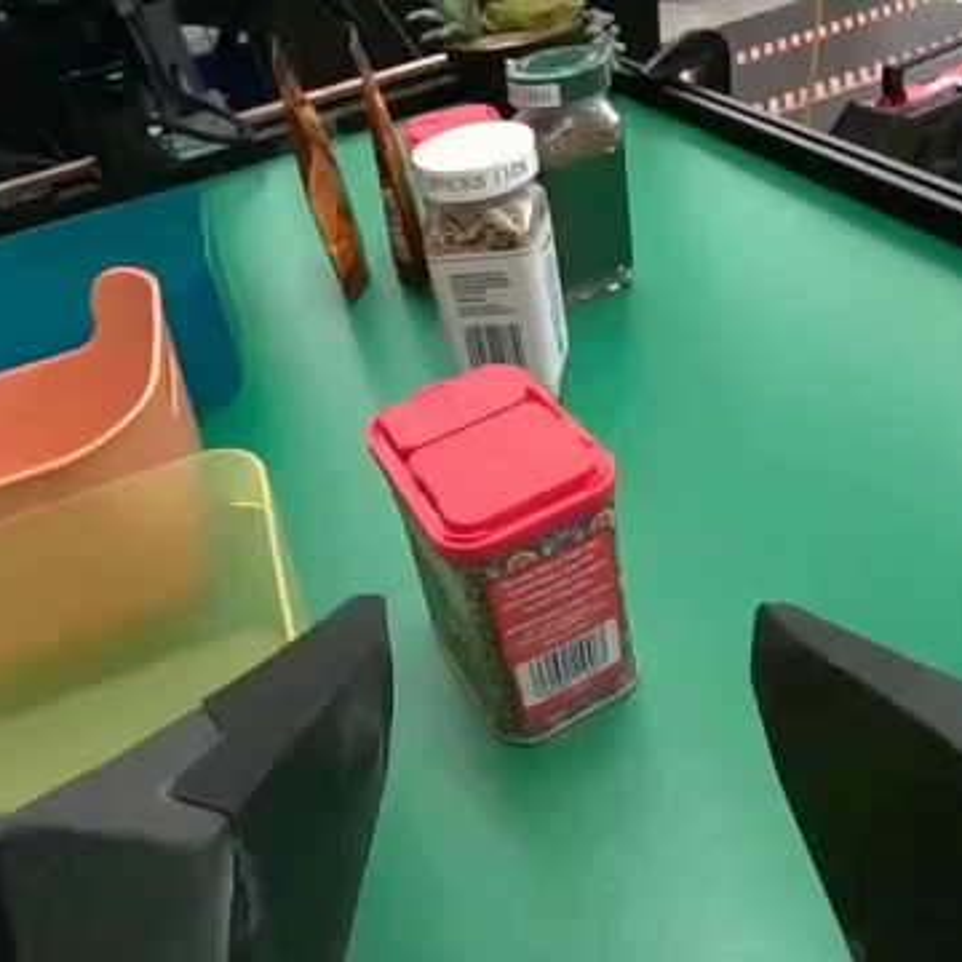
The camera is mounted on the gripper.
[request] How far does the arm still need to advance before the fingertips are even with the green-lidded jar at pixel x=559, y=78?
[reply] Roughly 0.30 m.
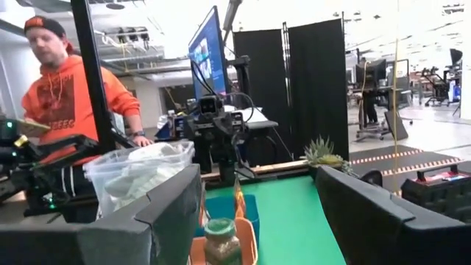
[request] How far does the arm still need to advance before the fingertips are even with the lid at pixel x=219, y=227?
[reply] Roughly 0.17 m.
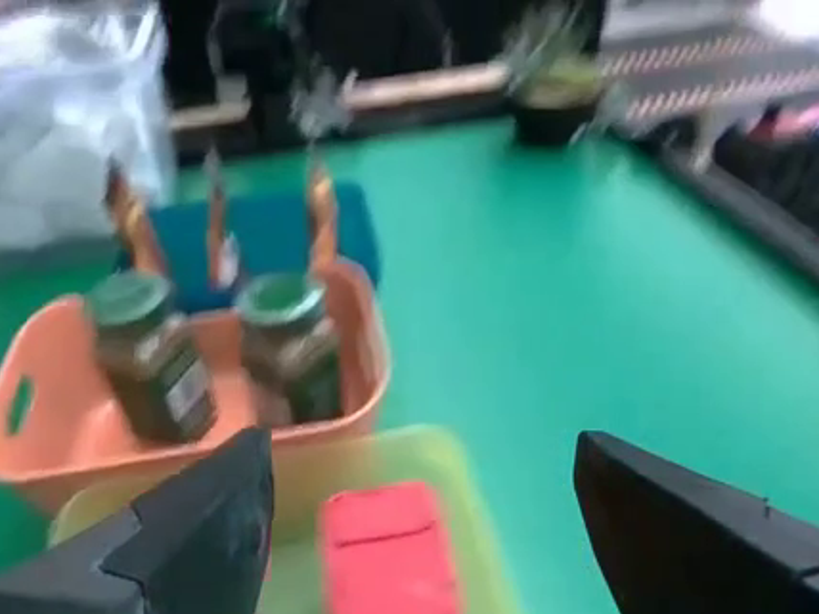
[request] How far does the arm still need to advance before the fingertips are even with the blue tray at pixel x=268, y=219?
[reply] Roughly 0.41 m.
